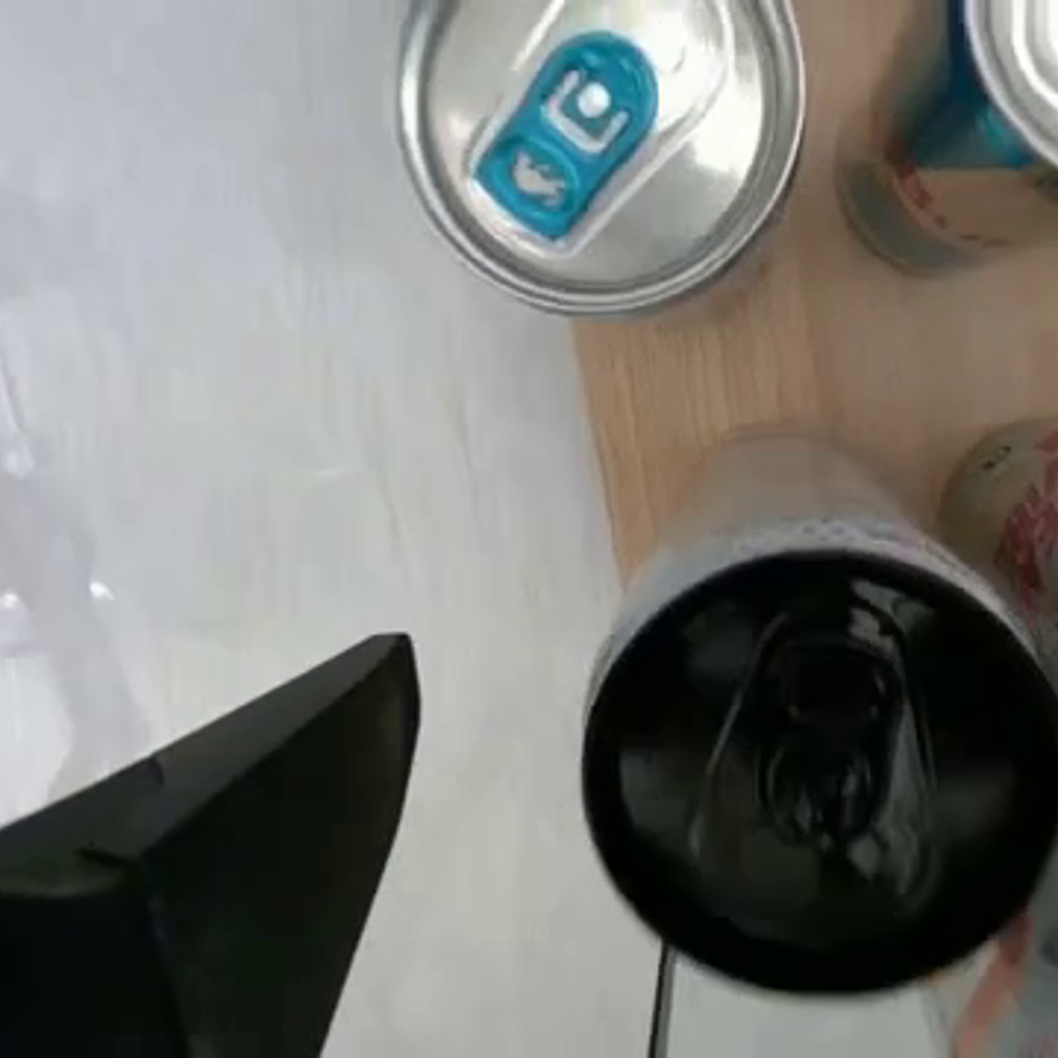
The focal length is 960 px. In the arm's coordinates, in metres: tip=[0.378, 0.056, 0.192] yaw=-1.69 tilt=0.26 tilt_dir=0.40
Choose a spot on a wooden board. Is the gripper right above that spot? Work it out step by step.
Wooden board: pixel (897, 336)
Going straight down, the gripper lands at: (741, 692)
Offset right in the image ≈ 0.033 m
Offset up in the image ≈ 0.049 m
Image right, in the arm's axes = (cos(yaw), sin(yaw)) = (cos(-1.69), sin(-1.69)) = (-0.119, -0.993)
Image up, in the arm's axes = (-sin(yaw), cos(yaw)) = (0.993, -0.119)
Move = offset right × image right + offset up × image up = 0.033 × (-0.119, -0.993) + 0.049 × (0.993, -0.119) = (0.045, -0.039) m
Goal = tip + move = (0.378, 0.056) + (0.045, -0.039) = (0.423, 0.017) m
Distance to move = √(0.045² + (-0.039)²) = 0.060 m
Lined up (within 0.02 m)? 0.060 ≥ 0.02, so no
